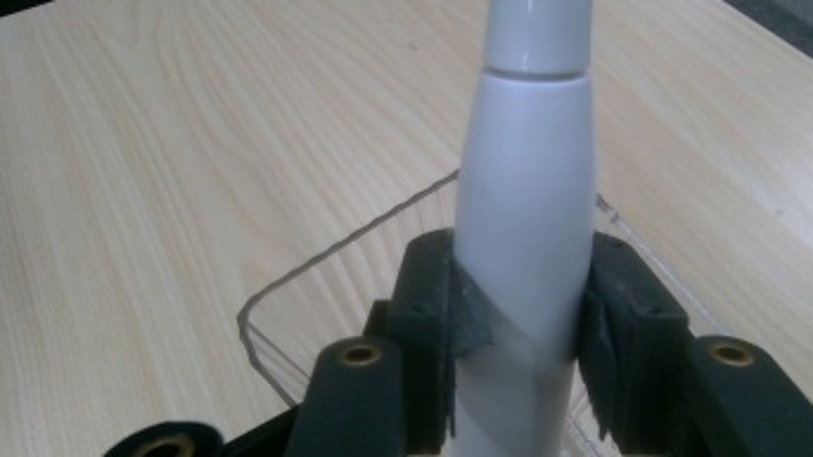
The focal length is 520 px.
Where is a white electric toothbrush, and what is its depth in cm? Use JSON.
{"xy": [527, 169], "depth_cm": 7.9}
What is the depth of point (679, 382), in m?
0.071
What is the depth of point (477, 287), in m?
0.088
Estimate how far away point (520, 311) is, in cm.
8.7
